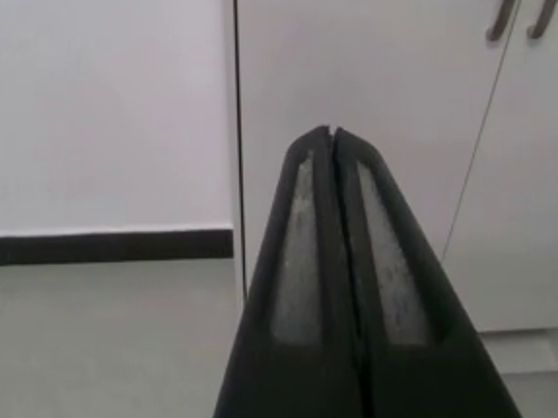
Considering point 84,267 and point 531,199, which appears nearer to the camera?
point 531,199

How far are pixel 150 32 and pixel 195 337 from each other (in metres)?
0.487

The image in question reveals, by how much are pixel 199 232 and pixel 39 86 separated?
0.360m

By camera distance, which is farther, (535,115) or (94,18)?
(94,18)

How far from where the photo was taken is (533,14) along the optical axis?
531mm

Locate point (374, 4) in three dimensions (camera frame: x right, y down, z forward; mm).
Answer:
(77, -165, 508)

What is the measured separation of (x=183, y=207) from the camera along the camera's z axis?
1052 millimetres

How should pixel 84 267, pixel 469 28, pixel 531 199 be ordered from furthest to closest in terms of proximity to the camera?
pixel 84 267 → pixel 531 199 → pixel 469 28

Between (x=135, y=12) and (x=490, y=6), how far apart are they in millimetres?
454

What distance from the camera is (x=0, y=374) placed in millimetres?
984

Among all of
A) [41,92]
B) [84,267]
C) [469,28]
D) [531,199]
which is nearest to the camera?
[469,28]

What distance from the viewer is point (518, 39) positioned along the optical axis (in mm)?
548

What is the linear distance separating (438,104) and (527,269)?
0.315 metres

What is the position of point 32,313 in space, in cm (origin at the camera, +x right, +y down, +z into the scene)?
(-40.3, 17.1, 105.1)

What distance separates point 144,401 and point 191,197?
31.8 cm

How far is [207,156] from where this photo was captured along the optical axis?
3.200 ft

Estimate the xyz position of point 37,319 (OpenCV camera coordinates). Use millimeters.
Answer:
(-391, 179, 1044)

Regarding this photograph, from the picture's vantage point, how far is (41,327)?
1036 millimetres

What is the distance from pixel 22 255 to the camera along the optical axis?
1.089 metres

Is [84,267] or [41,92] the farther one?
[84,267]

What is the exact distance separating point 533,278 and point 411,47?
416mm

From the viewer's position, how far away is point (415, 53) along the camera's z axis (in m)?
0.548

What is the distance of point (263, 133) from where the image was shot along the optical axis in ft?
1.939
